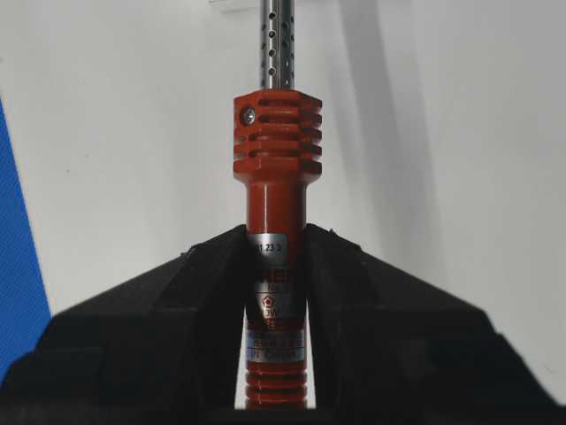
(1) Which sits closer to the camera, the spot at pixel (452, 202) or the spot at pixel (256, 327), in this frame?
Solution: Of the spot at pixel (452, 202) and the spot at pixel (256, 327), the camera is closer to the spot at pixel (256, 327).
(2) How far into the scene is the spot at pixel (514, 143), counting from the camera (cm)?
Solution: Relative to the camera, the spot at pixel (514, 143) sits at a depth of 21.3 centimeters.
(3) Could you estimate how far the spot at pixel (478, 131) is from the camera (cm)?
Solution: From the lens, the spot at pixel (478, 131) is about 21.3 centimeters away.
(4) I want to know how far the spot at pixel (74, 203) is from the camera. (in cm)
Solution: The distance between the lens and the spot at pixel (74, 203) is 22.2 centimeters.
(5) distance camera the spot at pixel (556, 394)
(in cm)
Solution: Relative to the camera, the spot at pixel (556, 394) sits at a depth of 22.8 centimeters.
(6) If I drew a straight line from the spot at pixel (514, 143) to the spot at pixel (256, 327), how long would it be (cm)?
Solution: A straight line from the spot at pixel (514, 143) to the spot at pixel (256, 327) would be 12.7 centimeters long.
